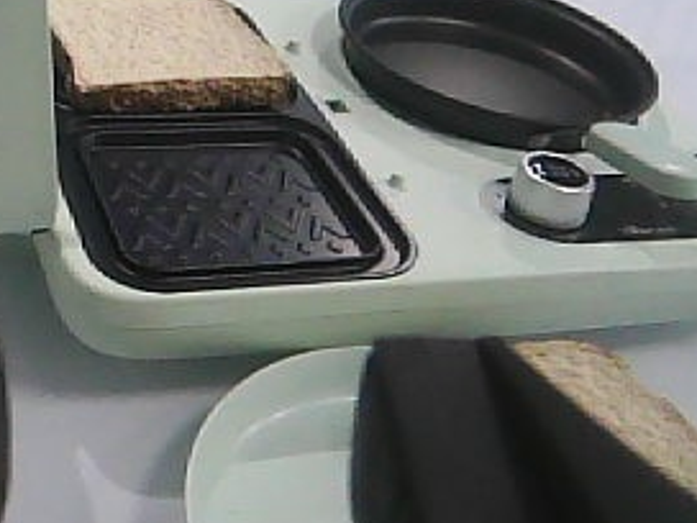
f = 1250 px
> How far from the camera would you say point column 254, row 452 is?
Around 47.3 centimetres
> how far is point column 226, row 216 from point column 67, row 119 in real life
Around 8.6 centimetres
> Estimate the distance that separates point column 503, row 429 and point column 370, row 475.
Around 1.4 centimetres
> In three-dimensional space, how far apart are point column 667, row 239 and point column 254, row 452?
Around 21.2 centimetres
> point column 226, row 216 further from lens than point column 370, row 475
Yes
